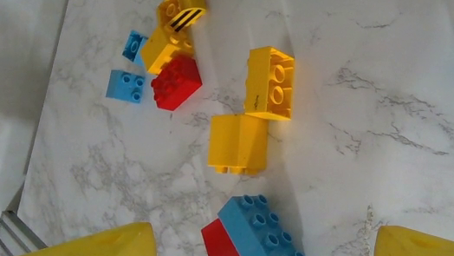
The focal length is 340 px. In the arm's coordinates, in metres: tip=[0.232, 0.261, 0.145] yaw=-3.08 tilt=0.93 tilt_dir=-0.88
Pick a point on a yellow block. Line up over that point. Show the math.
Yellow block: at (271, 82)
Where the gripper would land: (411, 223)
Gap right in the image ~ -0.080 m
Gap up in the image ~ 0.096 m
Image right, in the arm's axes = (cos(yaw), sin(yaw)) = (cos(-3.08), sin(-3.08)) = (-0.998, -0.062)
Image up, in the arm's axes = (-sin(yaw), cos(yaw)) = (0.062, -0.998)
Move = gap right * image right + gap up * image up = -0.080 * (-0.998, -0.062) + 0.096 * (0.062, -0.998) = (0.086, -0.091) m
New position = tip + move = (0.232, 0.261) + (0.086, -0.091) = (0.318, 0.170) m
Distance to move = sqrt(0.086**2 + (-0.091)**2) = 0.125 m
Lined up before the move (within 0.02 m)? 0.125 >= 0.02, so no
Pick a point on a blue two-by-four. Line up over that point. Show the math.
Blue two-by-four: at (264, 242)
Where the gripper would land: (411, 223)
Gap right in the image ~ -0.084 m
Gap up in the image ~ -0.012 m
Image right, in the arm's axes = (cos(yaw), sin(yaw)) = (cos(-3.08), sin(-3.08)) = (-0.998, -0.062)
Image up, in the arm's axes = (-sin(yaw), cos(yaw)) = (0.062, -0.998)
Move = gap right * image right + gap up * image up = -0.084 * (-0.998, -0.062) + (-0.012) * (0.062, -0.998) = (0.083, 0.017) m
New position = tip + move = (0.232, 0.261) + (0.083, 0.017) = (0.315, 0.278) m
Distance to move = sqrt(0.083**2 + 0.017**2) = 0.085 m
Lined up before the move (within 0.02 m)? 0.085 >= 0.02, so no
